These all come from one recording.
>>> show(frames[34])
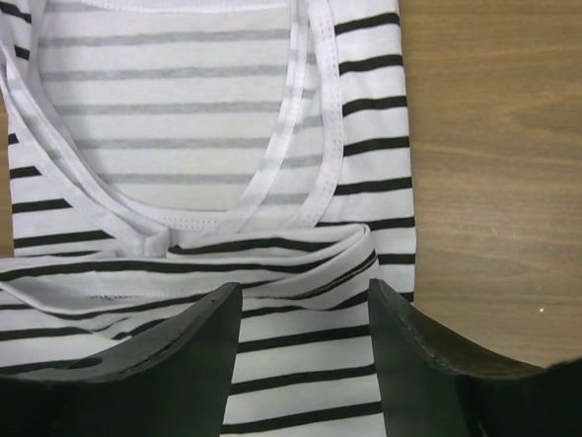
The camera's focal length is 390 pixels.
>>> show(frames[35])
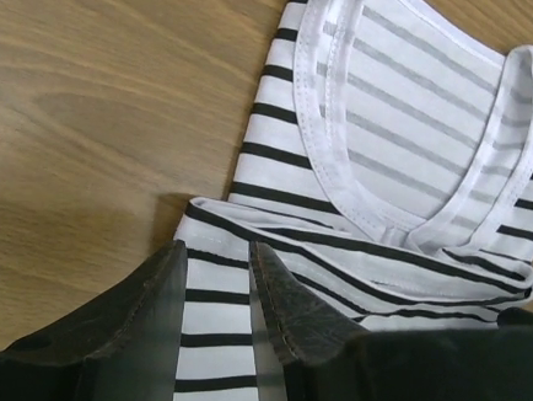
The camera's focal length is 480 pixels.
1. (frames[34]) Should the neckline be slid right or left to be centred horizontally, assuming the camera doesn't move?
right
